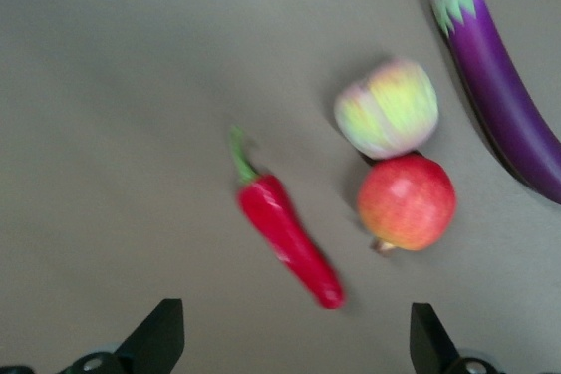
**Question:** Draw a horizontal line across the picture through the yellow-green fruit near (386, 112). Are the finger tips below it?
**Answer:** yes

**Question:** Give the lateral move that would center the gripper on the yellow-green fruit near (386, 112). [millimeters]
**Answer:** right by 56 mm

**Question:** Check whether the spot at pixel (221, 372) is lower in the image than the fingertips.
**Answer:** yes

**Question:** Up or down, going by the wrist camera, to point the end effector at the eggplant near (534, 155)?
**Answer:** up

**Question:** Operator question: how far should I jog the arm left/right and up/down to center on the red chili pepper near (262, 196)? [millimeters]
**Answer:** left by 42 mm and up by 31 mm

